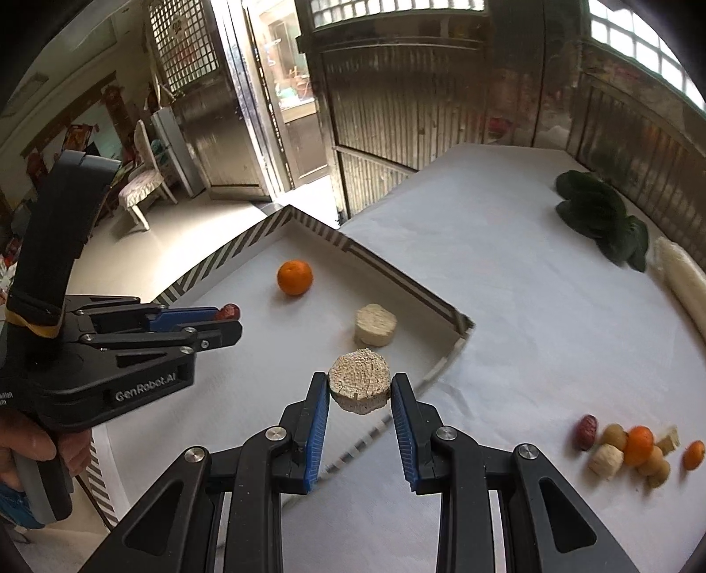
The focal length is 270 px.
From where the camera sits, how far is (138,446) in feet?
0.515

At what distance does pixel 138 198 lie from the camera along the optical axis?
73.54 inches

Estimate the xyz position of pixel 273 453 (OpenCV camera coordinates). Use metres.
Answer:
(-0.024, 0.048, 0.067)

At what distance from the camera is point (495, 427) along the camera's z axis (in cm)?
15.0

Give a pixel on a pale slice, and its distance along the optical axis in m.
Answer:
(359, 386), 0.107 m

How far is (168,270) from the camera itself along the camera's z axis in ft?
5.153

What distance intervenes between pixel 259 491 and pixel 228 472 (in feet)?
0.058

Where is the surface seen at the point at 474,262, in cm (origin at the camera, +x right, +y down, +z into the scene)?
(11.7, -2.5, 24.6)

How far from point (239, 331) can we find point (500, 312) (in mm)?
207

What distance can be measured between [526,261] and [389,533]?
0.269 metres

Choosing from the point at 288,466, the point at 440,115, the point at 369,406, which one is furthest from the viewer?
the point at 440,115

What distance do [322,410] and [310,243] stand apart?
20.6 cm

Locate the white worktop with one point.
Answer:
(508, 273)

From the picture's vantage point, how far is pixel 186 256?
5.346 ft

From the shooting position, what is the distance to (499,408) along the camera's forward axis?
157 mm

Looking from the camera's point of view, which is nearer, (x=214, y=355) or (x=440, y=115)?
(x=214, y=355)

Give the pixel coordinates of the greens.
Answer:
(600, 220)

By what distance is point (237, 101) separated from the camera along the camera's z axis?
1.291 metres

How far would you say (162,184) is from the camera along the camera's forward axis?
214.0cm

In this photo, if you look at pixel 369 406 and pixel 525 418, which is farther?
pixel 525 418
